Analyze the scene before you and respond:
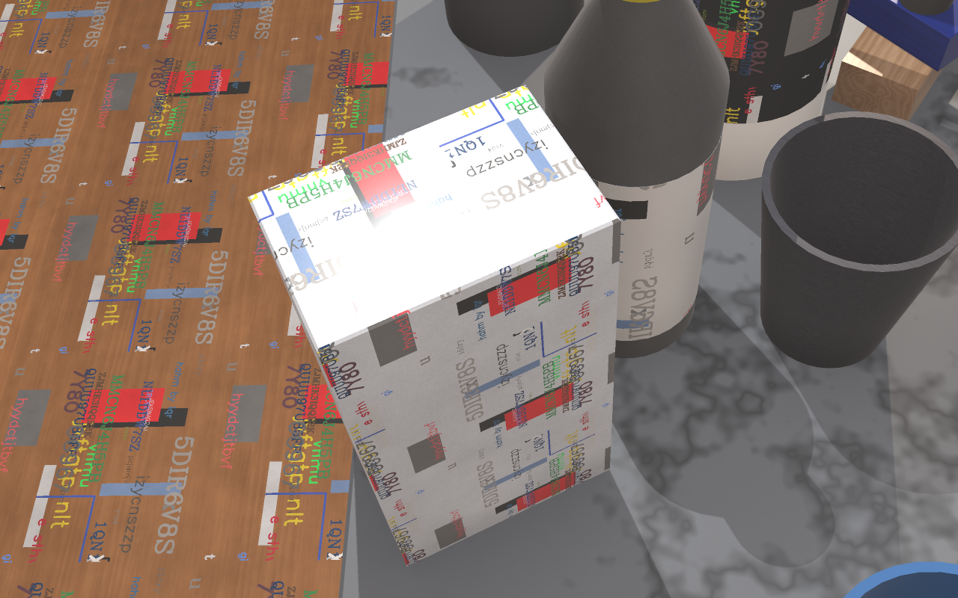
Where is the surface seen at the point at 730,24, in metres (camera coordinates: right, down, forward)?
(0.101, -0.111, 0.429)

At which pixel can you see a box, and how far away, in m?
(458, 314), 0.293 m

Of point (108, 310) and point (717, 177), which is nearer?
point (717, 177)

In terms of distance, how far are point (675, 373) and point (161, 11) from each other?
1.342 metres

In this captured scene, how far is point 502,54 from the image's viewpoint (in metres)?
0.565

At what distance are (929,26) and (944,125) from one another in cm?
5.3

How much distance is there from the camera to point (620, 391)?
45.2 centimetres

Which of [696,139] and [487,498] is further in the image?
[487,498]

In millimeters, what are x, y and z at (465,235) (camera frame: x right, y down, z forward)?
(-4, -18, 293)

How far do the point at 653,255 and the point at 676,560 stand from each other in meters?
0.119

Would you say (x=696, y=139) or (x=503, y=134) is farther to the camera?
(x=696, y=139)

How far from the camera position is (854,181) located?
432mm

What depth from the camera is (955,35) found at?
1.584ft

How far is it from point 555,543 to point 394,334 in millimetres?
166

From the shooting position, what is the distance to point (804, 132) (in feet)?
1.340

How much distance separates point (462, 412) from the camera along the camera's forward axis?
13.32 inches

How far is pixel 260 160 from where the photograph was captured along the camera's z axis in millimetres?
1405

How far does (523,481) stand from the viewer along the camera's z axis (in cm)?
40.2
